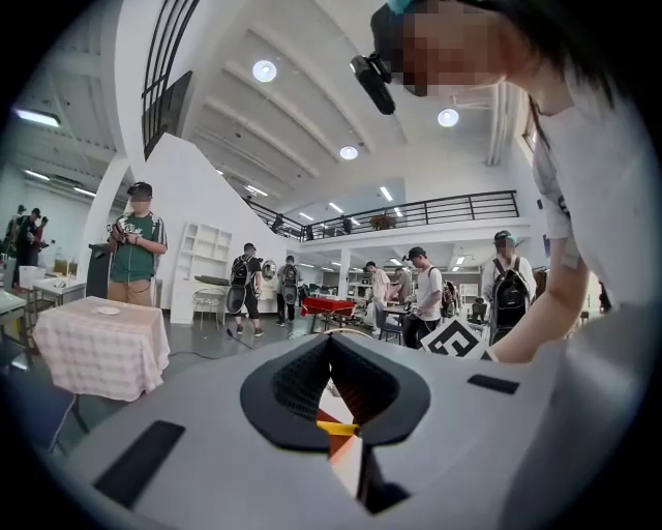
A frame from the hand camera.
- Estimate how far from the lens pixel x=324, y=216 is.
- 7742 millimeters from the camera.
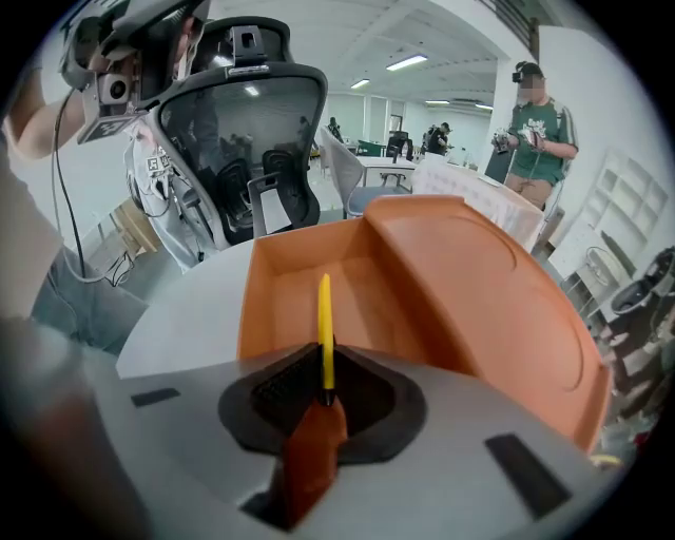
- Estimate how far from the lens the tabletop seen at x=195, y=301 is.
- 168 millimeters from the camera.
